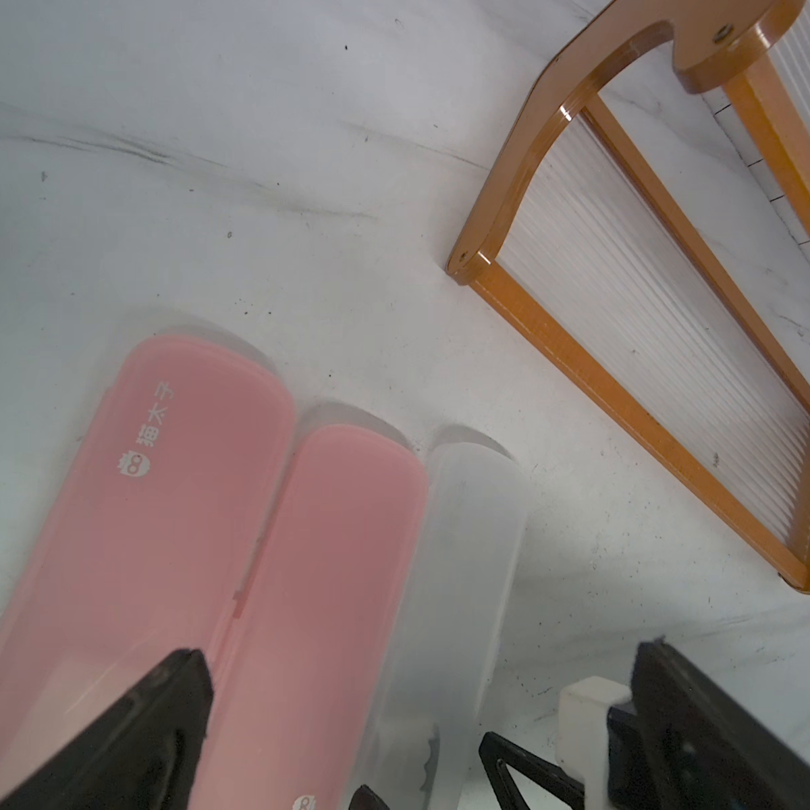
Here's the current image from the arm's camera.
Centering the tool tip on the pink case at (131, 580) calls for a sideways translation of 11.7cm to the left.
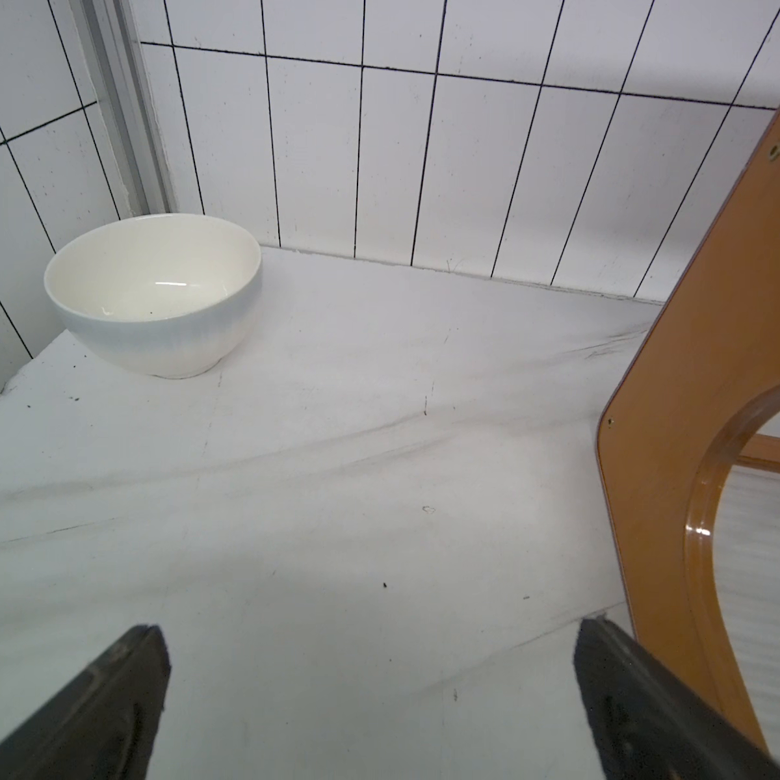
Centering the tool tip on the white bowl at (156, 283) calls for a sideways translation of 14.7cm to the left.
